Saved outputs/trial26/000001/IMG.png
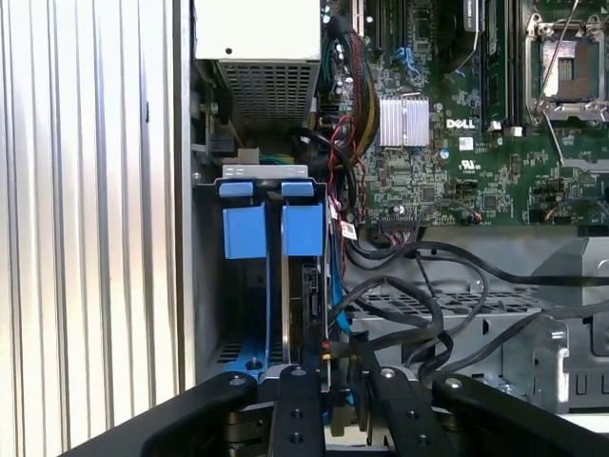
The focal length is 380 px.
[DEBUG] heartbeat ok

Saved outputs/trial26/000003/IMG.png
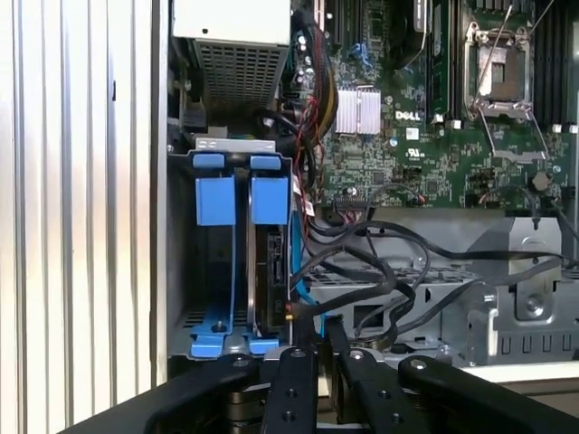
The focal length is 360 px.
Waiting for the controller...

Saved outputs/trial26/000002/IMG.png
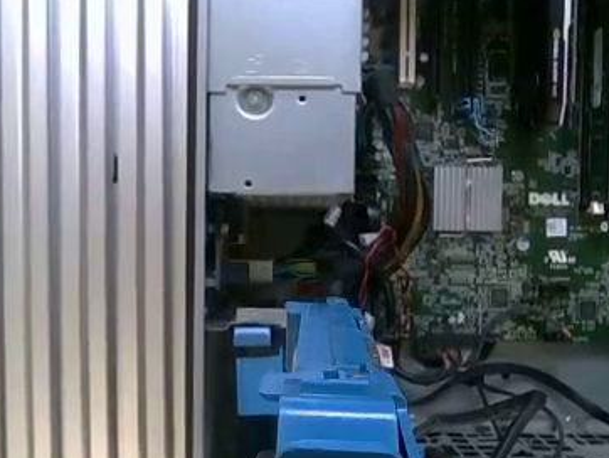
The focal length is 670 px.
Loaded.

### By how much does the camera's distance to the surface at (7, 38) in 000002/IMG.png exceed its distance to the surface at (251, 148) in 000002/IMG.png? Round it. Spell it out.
Sixteen centimetres.

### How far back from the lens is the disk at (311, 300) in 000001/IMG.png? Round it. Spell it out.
Twenty centimetres.

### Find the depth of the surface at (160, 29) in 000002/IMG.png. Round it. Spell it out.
Forty-five centimetres.

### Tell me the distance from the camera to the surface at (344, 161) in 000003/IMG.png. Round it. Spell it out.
Thirty-five centimetres.

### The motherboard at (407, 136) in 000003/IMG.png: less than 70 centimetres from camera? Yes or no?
Yes.

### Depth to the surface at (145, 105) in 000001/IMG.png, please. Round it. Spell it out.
Thirty-four centimetres.

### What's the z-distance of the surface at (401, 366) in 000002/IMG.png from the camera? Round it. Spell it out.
Forty-four centimetres.

